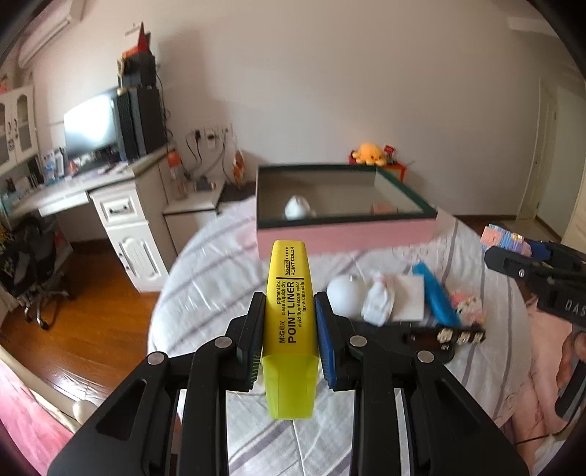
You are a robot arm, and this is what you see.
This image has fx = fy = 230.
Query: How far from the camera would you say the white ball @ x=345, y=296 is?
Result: Looks like 7.9 inches.
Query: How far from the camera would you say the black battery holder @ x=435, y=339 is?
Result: Looks like 6.9 inches.
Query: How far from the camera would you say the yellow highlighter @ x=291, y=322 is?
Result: Looks like 3.9 inches.
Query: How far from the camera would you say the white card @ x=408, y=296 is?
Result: Looks like 8.0 inches.
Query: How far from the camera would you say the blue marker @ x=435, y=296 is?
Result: Looks like 8.1 inches.
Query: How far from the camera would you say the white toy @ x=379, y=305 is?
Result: Looks like 7.6 inches.
